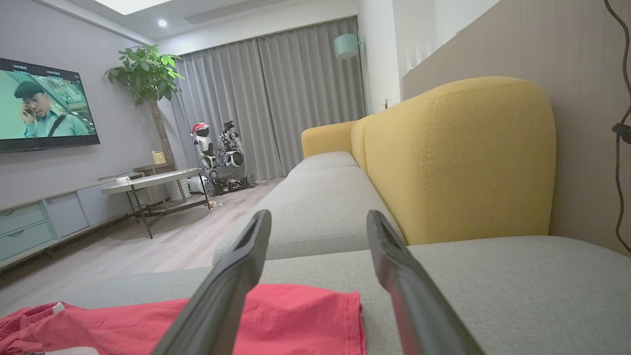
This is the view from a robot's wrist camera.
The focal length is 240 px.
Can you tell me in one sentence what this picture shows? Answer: A gripper's two dark fingers reach over a grey and yellow sofa with red fabric on it, in a living room with a television, a plant, a table and a robot-like machine by the curtains.
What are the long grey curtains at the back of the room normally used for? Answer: They are used to cover a window, blocking light and giving privacy.
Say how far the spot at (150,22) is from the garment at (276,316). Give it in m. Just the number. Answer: 4.25
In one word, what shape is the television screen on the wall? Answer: Rectangular
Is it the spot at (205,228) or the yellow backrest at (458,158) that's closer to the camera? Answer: yellow backrest at (458,158)
